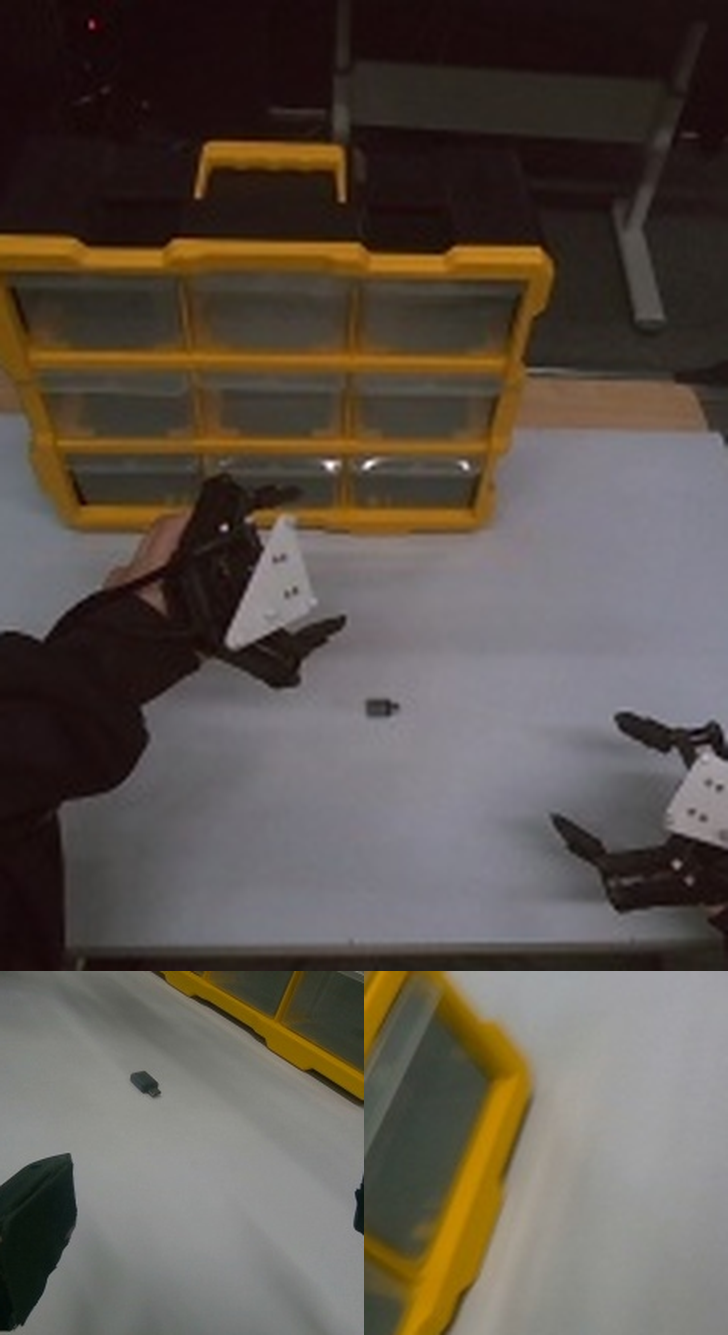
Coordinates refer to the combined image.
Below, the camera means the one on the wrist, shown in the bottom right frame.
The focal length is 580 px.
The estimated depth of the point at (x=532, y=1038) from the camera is 366 mm.
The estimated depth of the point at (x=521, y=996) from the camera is 396 mm.
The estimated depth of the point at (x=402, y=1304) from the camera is 257 mm.
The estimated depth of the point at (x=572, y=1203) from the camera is 282 mm.
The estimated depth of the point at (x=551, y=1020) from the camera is 367 mm.
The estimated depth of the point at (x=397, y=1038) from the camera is 246 mm.
